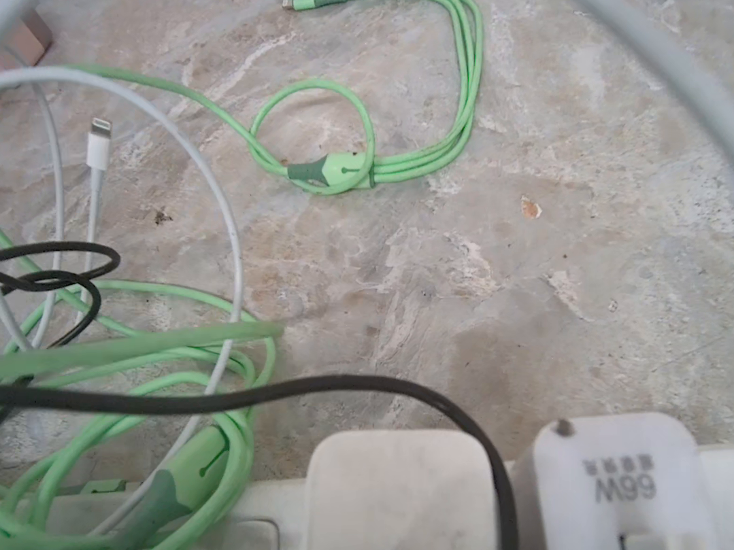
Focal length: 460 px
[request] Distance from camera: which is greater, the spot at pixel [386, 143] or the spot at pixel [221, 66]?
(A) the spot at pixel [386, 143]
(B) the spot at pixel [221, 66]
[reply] (B)
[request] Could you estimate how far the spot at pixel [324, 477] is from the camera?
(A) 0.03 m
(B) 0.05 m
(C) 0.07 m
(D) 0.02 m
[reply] (C)
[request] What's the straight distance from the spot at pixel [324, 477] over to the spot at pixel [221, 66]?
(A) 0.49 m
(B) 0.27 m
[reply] (B)
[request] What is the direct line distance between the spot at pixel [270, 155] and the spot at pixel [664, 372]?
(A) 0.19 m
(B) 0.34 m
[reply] (A)
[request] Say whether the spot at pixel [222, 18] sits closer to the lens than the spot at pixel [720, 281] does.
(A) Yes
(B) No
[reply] (B)
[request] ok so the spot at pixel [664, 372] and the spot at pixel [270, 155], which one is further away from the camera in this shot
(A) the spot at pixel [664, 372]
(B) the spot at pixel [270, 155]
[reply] (B)
